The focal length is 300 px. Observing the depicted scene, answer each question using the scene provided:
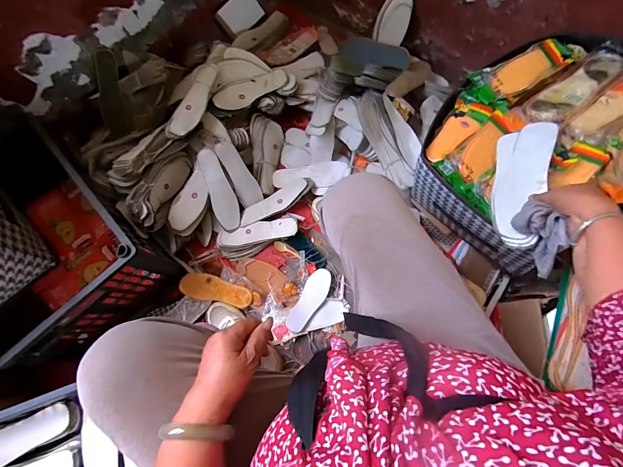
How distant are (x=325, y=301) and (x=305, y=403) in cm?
52.1

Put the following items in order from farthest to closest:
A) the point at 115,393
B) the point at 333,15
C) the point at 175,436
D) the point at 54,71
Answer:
the point at 333,15 > the point at 54,71 > the point at 115,393 > the point at 175,436

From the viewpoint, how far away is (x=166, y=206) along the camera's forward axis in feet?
2.627

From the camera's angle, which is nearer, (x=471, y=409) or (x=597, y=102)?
(x=471, y=409)

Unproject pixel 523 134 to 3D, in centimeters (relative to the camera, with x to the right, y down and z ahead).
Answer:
(38.2, -17.8, 54.0)

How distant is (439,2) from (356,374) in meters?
1.012

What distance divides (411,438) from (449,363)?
7.8 cm

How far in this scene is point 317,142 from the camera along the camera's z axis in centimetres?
83.4

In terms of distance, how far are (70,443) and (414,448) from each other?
2.356ft

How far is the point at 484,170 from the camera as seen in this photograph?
0.560 m

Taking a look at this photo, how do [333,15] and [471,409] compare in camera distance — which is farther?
[333,15]

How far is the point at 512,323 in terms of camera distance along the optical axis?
23.33 inches

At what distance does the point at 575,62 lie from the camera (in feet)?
2.012

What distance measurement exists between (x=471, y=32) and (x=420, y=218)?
1.844ft

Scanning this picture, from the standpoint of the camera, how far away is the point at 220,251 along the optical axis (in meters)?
0.845

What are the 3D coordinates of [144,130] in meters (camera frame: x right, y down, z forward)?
(-0.477, -0.295, 0.856)

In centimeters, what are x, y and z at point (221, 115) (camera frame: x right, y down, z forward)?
(-25.5, -33.2, 84.6)

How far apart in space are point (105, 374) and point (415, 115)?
2.868 feet

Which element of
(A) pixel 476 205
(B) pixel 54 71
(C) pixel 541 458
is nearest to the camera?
(C) pixel 541 458

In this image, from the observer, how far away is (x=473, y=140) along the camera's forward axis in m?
0.578

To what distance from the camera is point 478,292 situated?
71.3 centimetres

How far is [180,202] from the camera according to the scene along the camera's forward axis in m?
0.784

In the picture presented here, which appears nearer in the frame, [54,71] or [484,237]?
[484,237]
